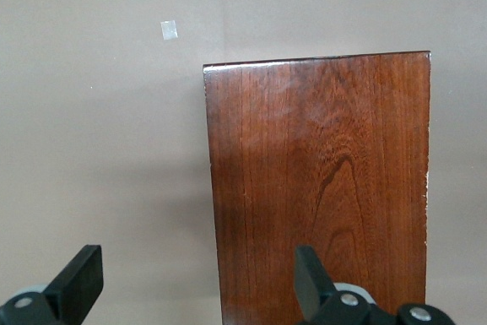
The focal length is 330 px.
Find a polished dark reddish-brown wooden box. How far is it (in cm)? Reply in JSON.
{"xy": [318, 181], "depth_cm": 37.9}
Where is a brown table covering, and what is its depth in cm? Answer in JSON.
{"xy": [73, 138], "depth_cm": 57.4}
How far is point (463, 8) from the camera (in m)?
0.562
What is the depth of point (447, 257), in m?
0.625
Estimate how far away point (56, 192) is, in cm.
58.6
